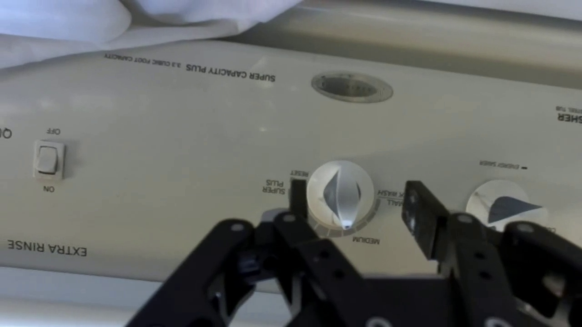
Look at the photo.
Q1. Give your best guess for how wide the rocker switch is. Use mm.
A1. 16 millimeters

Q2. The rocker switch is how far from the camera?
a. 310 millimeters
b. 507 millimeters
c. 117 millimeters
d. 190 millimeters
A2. d. 190 millimeters

